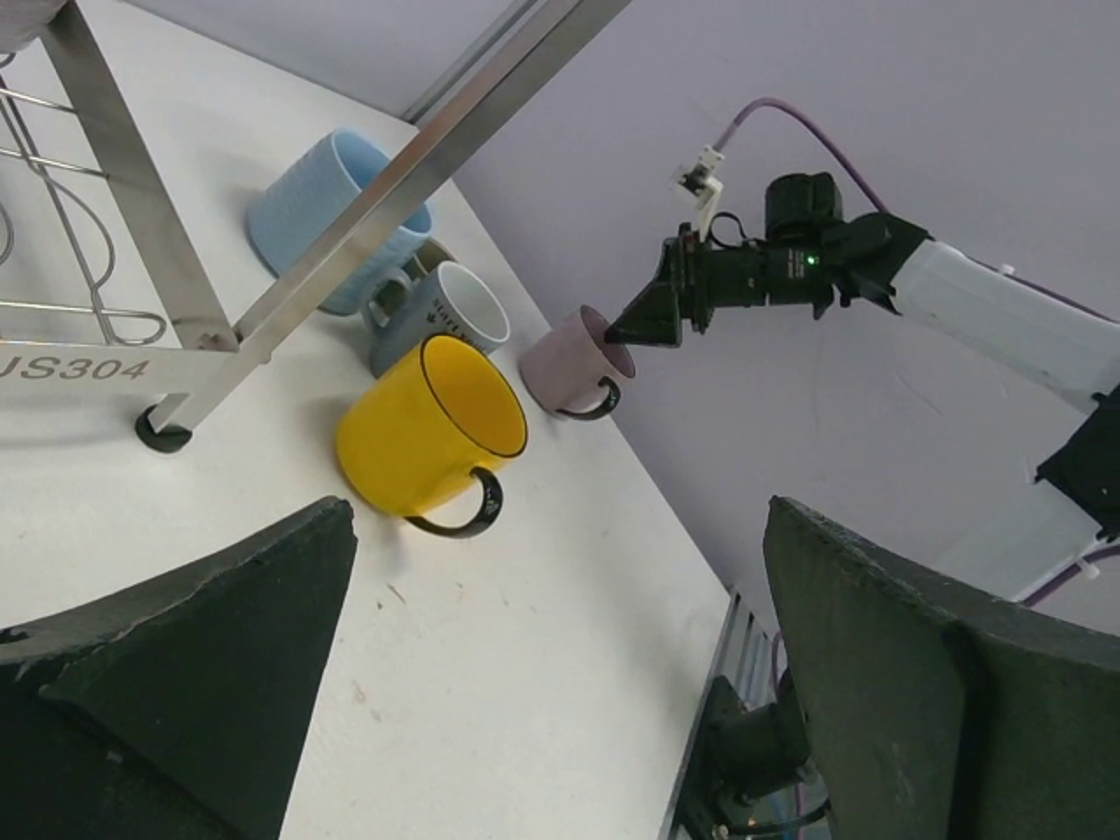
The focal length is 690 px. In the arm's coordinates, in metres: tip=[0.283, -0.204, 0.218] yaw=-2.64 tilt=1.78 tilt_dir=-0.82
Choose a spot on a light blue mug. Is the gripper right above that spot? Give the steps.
Light blue mug: at (298, 209)
Where the gripper would land: (104, 827)
Gap right in the picture ≈ -0.103 m, after correcting for the viewing angle (in raw pixels, the point is right of the landing spot)
Gap up in the picture ≈ 0.327 m
Picture right, in the arm's axes = (cos(yaw), sin(yaw)) = (cos(-2.64), sin(-2.64)) = (-0.877, -0.481)
Picture up, in the arm's axes = (-sin(yaw), cos(yaw)) = (0.481, -0.877)
Move = gap right · picture right + gap up · picture up = -0.103 · (-0.877, -0.481) + 0.327 · (0.481, -0.877) = (0.248, -0.237) m
Target = tip + move = (0.283, -0.204) + (0.248, -0.237) = (0.531, -0.441) m
Length of the move = √(0.248² + (-0.237)²) = 0.343 m
Lined up (within 0.02 m)? 0.343 ≥ 0.02, so no
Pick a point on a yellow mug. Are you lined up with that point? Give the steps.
Yellow mug: at (438, 424)
Where the gripper would land: (104, 827)
Gap right in the picture ≈ 0.027 m
Gap up in the picture ≈ 0.196 m
Picture right, in the arm's axes = (cos(yaw), sin(yaw)) = (cos(-2.64), sin(-2.64)) = (-0.877, -0.481)
Picture up, in the arm's axes = (-sin(yaw), cos(yaw)) = (0.481, -0.877)
Move = gap right · picture right + gap up · picture up = 0.027 · (-0.877, -0.481) + 0.196 · (0.481, -0.877) = (0.071, -0.185) m
Target = tip + move = (0.283, -0.204) + (0.071, -0.185) = (0.354, -0.389) m
Length of the move = √(0.071² + (-0.185)²) = 0.198 m
Lined up (within 0.02 m)? 0.198 ≥ 0.02, so no
